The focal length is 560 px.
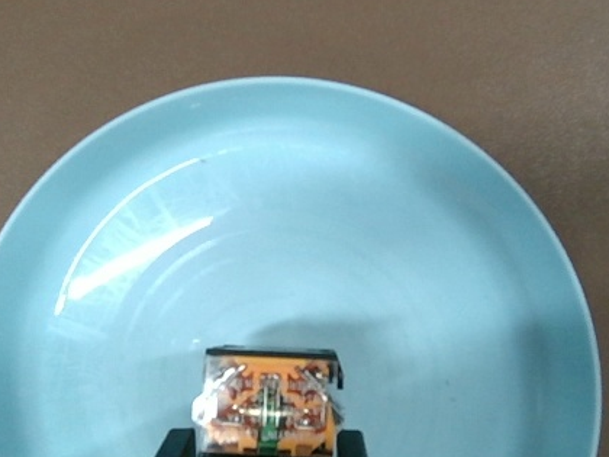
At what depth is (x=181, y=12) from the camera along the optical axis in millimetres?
180

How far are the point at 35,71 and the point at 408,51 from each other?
118mm

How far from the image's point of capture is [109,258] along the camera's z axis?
17.1cm

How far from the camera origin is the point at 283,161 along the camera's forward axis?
0.557 ft

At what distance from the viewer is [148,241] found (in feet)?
0.563

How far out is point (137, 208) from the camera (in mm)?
170

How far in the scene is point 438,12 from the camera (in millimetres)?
179

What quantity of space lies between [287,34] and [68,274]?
10.1 centimetres

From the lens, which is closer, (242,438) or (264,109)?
(242,438)

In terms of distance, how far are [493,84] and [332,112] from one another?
0.054 m

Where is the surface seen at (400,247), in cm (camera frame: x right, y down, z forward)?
(2.9, 0.6, 17.1)

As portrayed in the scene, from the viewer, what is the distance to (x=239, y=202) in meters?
0.171

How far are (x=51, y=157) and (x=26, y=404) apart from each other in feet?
0.257

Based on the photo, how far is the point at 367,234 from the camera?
0.561 feet

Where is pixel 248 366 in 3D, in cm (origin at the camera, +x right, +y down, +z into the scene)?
(-1.5, 3.6, 14.5)

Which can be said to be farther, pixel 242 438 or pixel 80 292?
pixel 80 292
